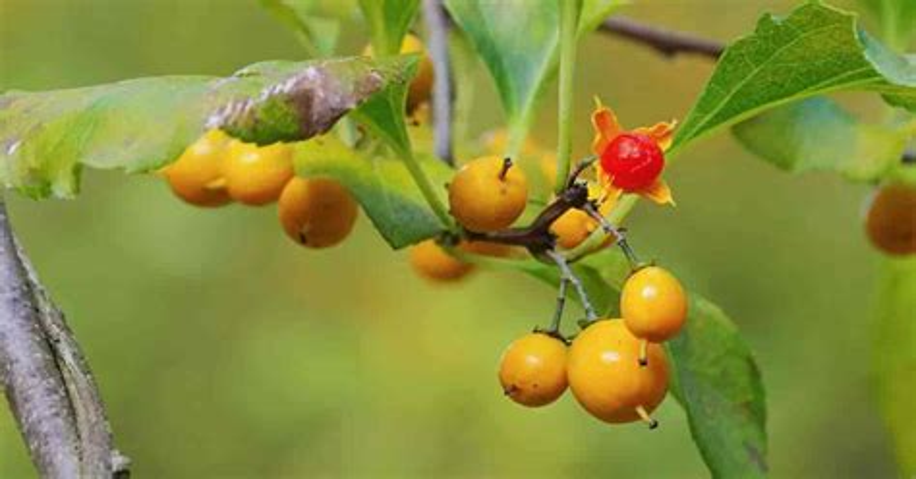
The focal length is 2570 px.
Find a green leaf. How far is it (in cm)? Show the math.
Position in the image: (822, 140)
Opposite edges: (733, 128), (901, 151)
Apparent size = √((901 − 733)² + (151 − 128)²) = 170 px
True size ≈ 1.5 cm
Depth = focal length × true size ÷ apparent size = 2570 × 1.5 ÷ 170 = 22.7 cm
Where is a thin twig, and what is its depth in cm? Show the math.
Position in the image: (661, 37)
Opposite edges: (601, 24), (721, 53)
Apparent size = √((721 − 601)² + (53 − 24)²) = 123 px
True size ≈ 1.3 cm
Depth = focal length × true size ÷ apparent size = 2570 × 1.3 ÷ 123 = 27.2 cm
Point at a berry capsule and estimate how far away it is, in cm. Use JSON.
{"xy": [615, 373], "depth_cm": 18.7}
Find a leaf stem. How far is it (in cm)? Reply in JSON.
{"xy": [428, 190], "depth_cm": 20.7}
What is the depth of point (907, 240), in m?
0.245
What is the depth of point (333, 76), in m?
0.181
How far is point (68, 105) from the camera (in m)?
0.185
